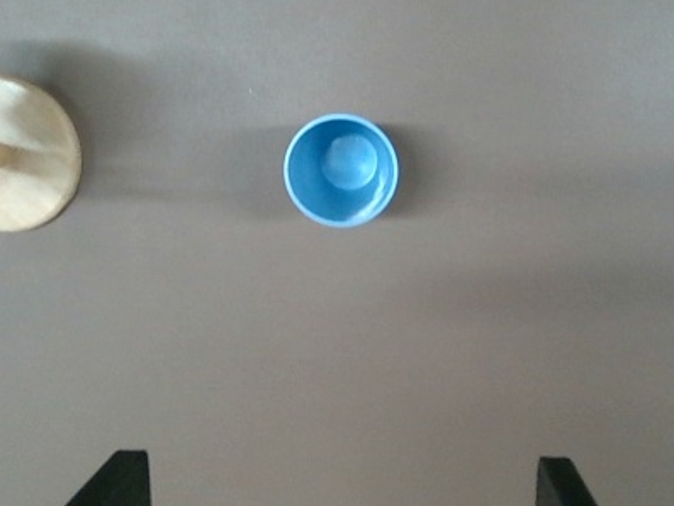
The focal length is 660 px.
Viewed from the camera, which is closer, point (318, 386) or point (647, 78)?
point (647, 78)

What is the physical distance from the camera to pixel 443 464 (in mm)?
612

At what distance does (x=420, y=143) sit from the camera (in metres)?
0.55

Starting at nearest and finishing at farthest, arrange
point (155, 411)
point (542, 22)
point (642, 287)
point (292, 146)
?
point (292, 146) → point (542, 22) → point (642, 287) → point (155, 411)

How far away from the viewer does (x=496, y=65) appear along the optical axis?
53.4 centimetres

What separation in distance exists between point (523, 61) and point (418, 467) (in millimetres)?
377

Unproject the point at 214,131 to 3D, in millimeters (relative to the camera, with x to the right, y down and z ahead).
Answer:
(-102, -103, 564)

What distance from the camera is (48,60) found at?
56.2cm

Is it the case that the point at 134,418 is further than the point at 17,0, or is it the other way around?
the point at 134,418

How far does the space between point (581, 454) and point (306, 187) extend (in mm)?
358

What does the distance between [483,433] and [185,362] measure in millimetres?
280

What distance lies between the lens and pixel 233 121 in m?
0.56

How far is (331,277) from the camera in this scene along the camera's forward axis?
583 millimetres

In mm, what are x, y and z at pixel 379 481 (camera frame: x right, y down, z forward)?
(41, 215, 620)

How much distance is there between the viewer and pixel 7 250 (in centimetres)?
60.0

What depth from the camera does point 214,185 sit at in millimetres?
574

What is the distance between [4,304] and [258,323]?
230mm

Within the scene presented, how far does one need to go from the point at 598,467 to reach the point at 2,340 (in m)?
0.56

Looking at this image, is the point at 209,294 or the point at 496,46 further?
the point at 209,294

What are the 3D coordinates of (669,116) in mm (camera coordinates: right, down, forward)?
(280, -115, 531)

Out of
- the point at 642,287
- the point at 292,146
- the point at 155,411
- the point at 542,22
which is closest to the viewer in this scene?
the point at 292,146

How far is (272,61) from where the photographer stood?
1.799 ft

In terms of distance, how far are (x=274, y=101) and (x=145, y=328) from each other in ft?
0.77
